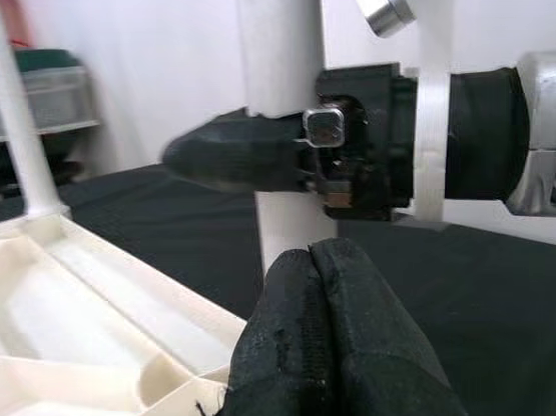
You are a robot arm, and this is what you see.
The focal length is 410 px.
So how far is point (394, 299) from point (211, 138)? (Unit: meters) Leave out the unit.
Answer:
0.109
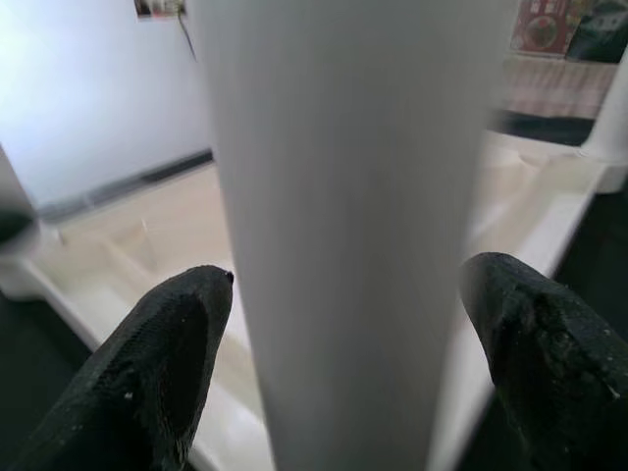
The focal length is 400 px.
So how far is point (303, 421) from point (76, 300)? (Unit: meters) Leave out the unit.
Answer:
0.253
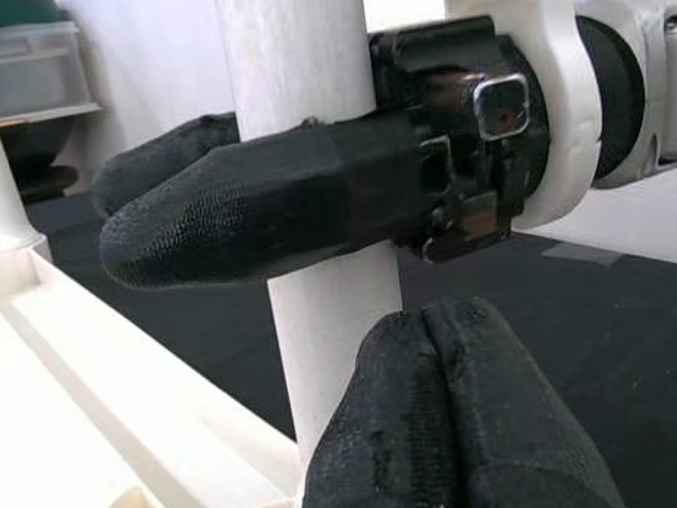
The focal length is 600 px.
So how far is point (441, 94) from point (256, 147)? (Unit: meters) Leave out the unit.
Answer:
0.043
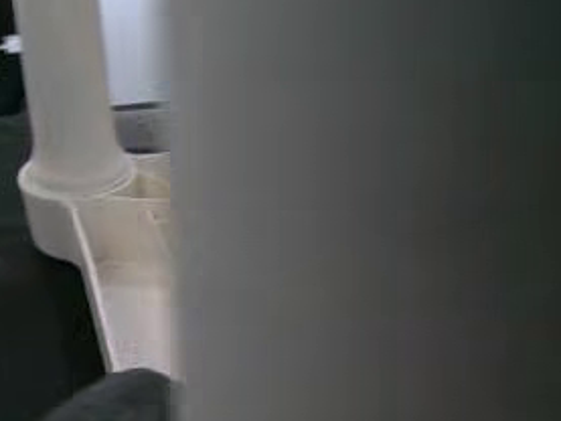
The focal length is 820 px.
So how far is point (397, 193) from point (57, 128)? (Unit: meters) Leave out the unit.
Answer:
0.387
